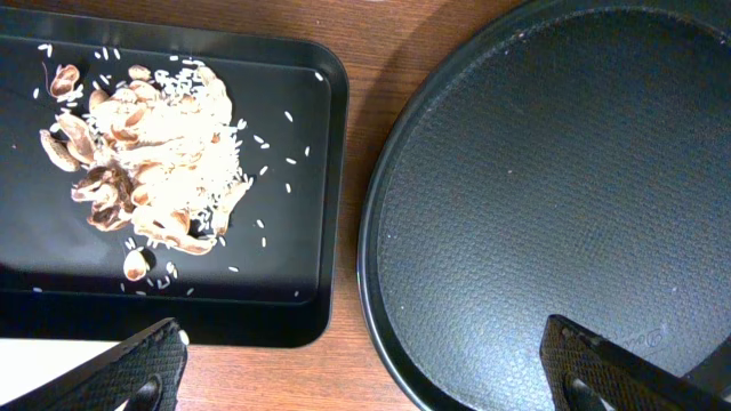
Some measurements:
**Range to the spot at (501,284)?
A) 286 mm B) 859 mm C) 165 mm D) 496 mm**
A

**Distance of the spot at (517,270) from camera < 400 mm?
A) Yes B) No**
A

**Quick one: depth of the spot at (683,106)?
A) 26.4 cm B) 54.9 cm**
A

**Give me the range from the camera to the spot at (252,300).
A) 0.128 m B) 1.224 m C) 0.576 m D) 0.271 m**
D

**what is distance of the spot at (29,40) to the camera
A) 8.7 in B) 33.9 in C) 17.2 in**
A

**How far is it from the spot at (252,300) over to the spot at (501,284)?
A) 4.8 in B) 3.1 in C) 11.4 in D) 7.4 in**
D

